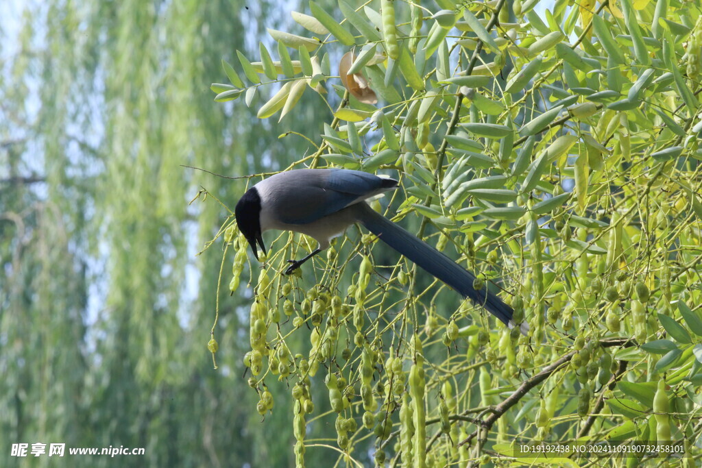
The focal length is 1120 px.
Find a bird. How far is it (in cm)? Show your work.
Pixel: (342, 210)
Endpoints: (253, 185), (527, 326)
Size in the image = sqrt((527 - 253)^2 + (326 - 185)^2) = 308 px
Real size ≈ 34.0 cm
Depth = focal length * real size / size in the image = 1120 * 34.0 / 308 = 123.6 cm
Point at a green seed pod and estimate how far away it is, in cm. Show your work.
Pixel: (662, 412)
Endpoints: (661, 379), (663, 441)
Size in the image = sqrt((663 - 661)^2 + (441 - 379)^2) = 62 px
Real size ≈ 5.4 cm
Depth = focal length * real size / size in the image = 1120 * 5.4 / 62 = 97.5 cm
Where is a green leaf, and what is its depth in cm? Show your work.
Pixel: (582, 180)
Endpoints: (581, 212), (583, 151)
Size in the image = sqrt((583 - 581)^2 + (212 - 151)^2) = 61 px
Real size ≈ 5.5 cm
Depth = focal length * real size / size in the image = 1120 * 5.5 / 61 = 101.0 cm
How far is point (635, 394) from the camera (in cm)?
101.1
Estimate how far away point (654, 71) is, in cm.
96.6
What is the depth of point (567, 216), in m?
1.056
